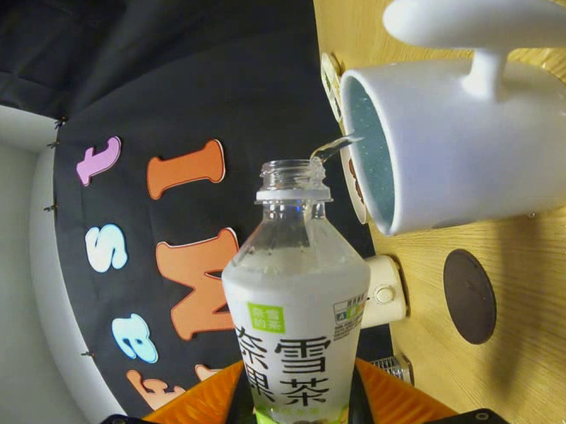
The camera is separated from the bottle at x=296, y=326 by 3.4 inches.
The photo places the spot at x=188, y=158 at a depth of 32.3 inches.
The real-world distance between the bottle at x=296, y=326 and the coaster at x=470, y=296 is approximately 7.4 inches.
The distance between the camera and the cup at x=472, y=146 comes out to 2.9 inches.
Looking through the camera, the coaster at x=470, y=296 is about 7.4 inches away.
